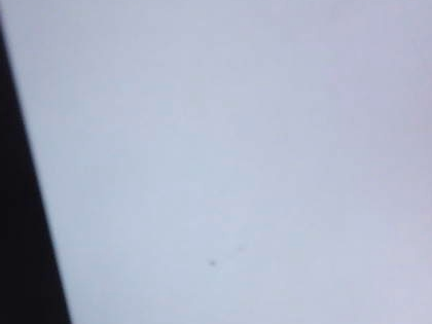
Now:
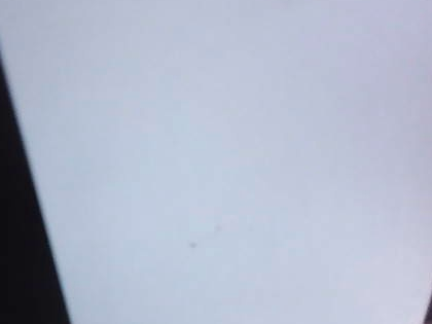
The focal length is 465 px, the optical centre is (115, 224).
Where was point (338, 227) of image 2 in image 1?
out of view
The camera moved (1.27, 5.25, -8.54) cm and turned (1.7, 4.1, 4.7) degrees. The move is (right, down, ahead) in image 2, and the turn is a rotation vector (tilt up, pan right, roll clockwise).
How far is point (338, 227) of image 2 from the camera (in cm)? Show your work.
Same point in image 1: out of view, so can't triangulate
Depth by eye ≈ 10.7 cm
